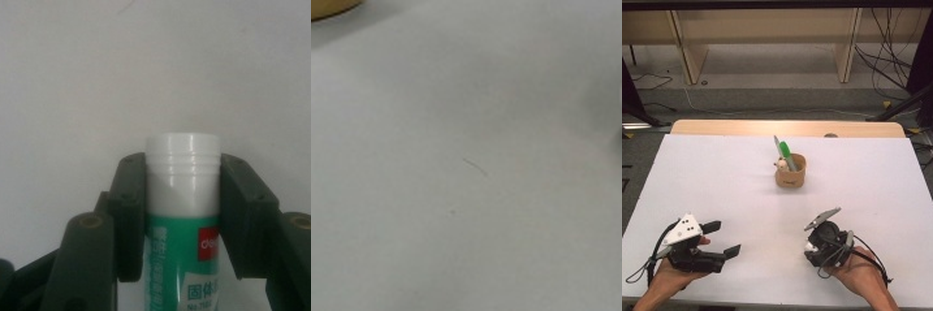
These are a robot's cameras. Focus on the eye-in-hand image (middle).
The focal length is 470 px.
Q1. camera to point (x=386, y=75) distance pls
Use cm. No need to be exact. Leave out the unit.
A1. 27

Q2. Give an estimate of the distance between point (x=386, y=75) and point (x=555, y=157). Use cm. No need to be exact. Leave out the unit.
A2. 10

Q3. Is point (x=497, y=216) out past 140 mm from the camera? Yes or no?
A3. yes

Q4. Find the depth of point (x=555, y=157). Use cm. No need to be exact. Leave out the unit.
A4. 25

